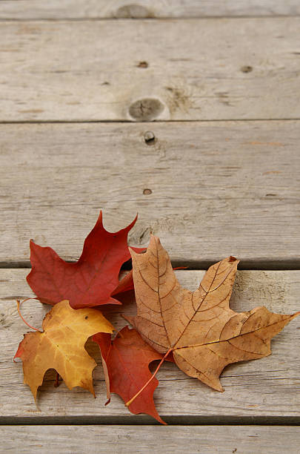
1. Is the maple leaf located at <198, 317> small enough across to fit a 5.6 centimetres opening? Format: JSON
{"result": false}
2. Let's figure out how wide the leaf stem located at <150, 379> is. I need it in cm. Format: JSON
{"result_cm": 0.2}
3. Find the depth of the leaf stem located at <150, 379>. I need it in cm. Format: JSON
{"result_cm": 50.6}
4. which one is more distant the knot in wood located at <146, 109> or the dark red maple leaf located at <83, 272>
Format: JSON
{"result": "knot in wood"}
5. What's the length of the vector from the maple leaf located at <198, 317> to the knot in wood located at <146, 109>? I need it in cm. Format: JSON
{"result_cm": 25.7}
6. What's the span of the knot in wood located at <146, 109> along its longest direction? I need it in cm. Format: JSON
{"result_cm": 3.8}
